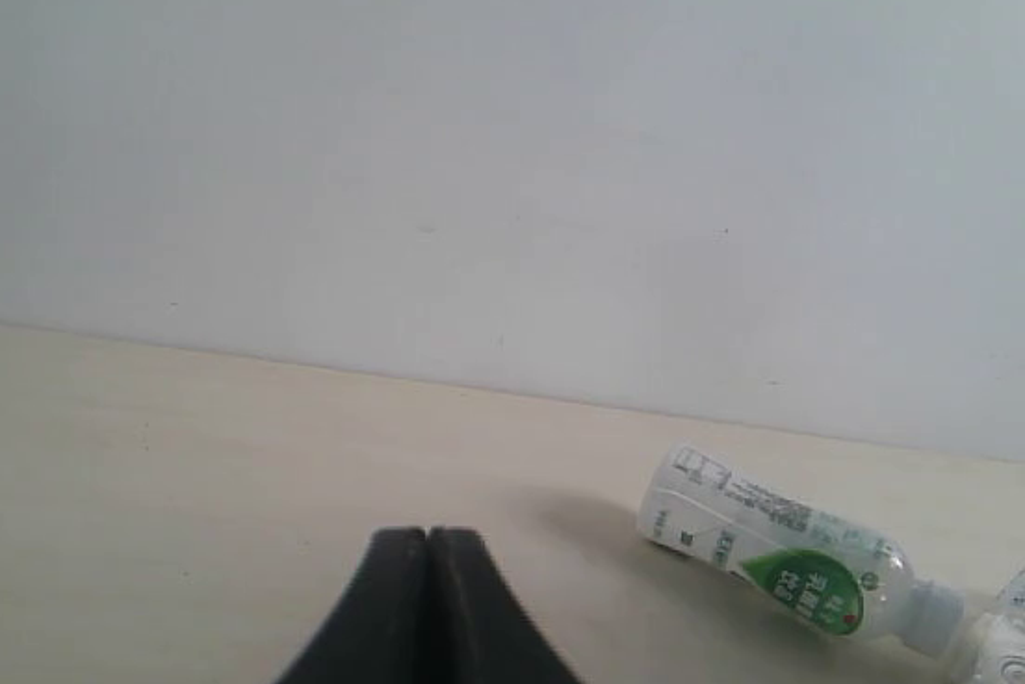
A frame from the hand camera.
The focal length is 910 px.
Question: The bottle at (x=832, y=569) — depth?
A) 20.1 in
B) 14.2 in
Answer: A)

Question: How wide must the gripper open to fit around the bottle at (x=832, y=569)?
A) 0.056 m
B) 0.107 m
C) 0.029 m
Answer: A)

